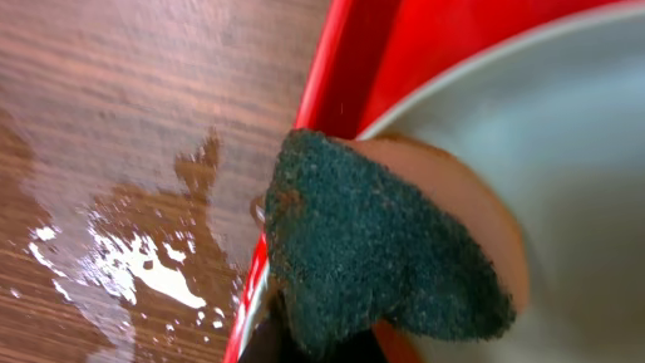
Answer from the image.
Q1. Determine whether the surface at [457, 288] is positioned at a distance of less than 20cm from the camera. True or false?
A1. true

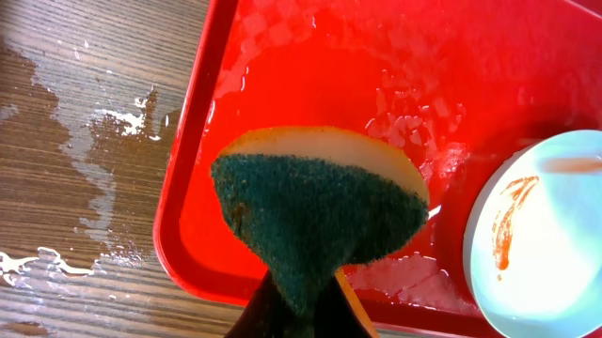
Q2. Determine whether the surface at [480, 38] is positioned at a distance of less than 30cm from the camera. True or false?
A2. true

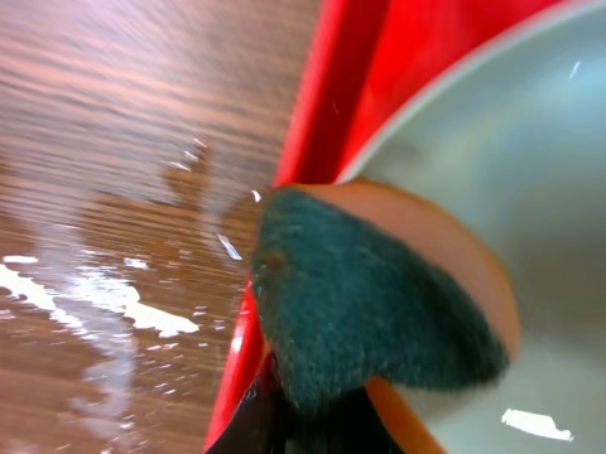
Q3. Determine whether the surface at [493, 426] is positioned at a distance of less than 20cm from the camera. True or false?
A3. true

